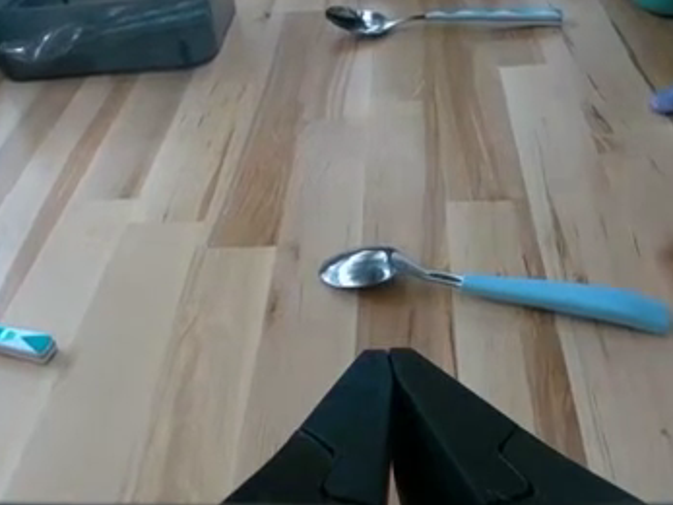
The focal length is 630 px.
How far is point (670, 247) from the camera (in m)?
0.297
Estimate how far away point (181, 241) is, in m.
0.338
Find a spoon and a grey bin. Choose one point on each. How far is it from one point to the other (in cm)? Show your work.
Spoon: at (363, 267), depth ≈ 30.3 cm
Grey bin: at (57, 18), depth ≈ 46.2 cm
Gap in the image plane ≈ 28.7 cm
Depth gap = 46.2 - 30.3 = 15.9 cm
Straight-line distance = sqrt(gap in the image plane^2 + depth gap^2) = sqrt(28.7^2 + 15.9^2) = 32.8 cm
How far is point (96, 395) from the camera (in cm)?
27.3
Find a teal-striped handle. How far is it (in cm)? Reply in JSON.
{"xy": [18, 342], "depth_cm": 28.7}
